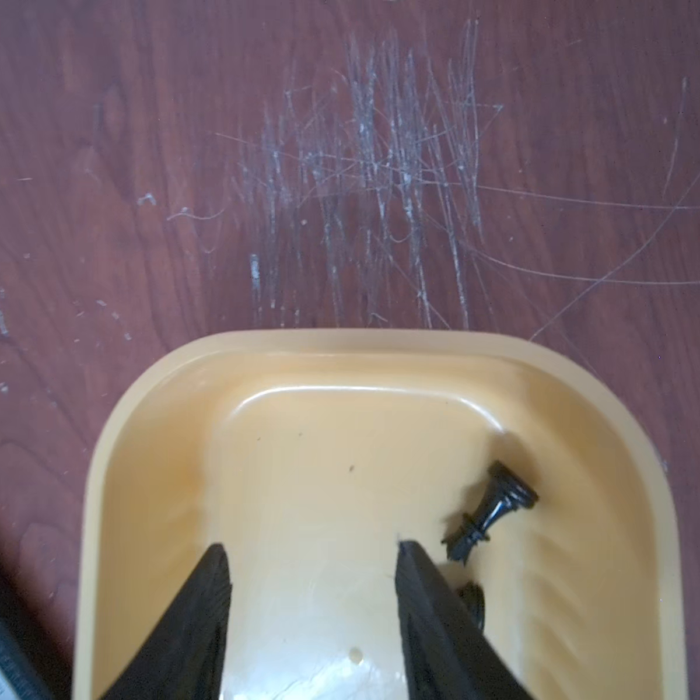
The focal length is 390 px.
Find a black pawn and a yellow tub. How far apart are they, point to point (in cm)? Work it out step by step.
Black pawn: pixel (508, 494), depth ≈ 15.8 cm
Yellow tub: pixel (307, 448), depth ≈ 17.7 cm
Difference across the image ≈ 8.2 cm
Depth difference = 17.7 − 15.8 = 1.9 cm
Straight-line distance = √(difference across the image² + depth difference²) = √(8.2² + 1.9²) = 8.4 cm
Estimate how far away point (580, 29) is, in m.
0.180
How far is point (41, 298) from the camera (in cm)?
20.5
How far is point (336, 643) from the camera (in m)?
0.169
